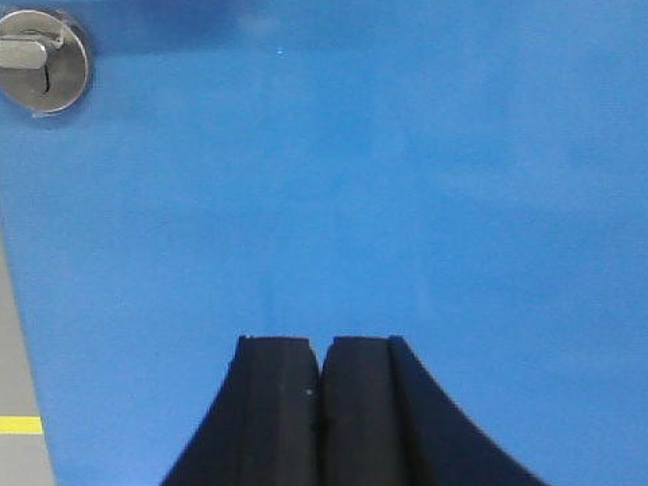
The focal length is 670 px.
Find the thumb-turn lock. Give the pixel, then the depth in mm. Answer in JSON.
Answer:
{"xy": [38, 60], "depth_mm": 331}

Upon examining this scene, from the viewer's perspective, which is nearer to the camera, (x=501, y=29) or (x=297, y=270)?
(x=501, y=29)

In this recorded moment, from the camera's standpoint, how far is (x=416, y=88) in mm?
349

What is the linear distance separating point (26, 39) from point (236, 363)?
0.924 feet

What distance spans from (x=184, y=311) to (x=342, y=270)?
0.334 feet

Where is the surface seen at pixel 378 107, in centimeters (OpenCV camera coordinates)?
(2.9, -7.3, 35.4)

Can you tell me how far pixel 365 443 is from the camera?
0.09 m

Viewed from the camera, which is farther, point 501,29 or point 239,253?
point 239,253

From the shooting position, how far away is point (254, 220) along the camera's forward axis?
387 mm

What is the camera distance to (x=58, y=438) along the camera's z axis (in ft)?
1.52

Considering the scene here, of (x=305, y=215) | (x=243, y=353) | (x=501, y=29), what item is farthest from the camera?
(x=305, y=215)

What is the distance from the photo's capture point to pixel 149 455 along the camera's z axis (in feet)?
1.54

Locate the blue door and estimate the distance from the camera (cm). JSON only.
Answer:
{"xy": [427, 137], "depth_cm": 36.2}

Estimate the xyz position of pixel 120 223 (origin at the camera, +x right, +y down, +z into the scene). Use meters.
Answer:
(-0.118, -0.012, 0.389)

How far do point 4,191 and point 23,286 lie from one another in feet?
0.21

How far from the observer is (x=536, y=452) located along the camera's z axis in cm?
46.3

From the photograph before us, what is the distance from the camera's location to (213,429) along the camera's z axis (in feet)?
0.30

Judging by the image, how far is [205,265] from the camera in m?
0.40
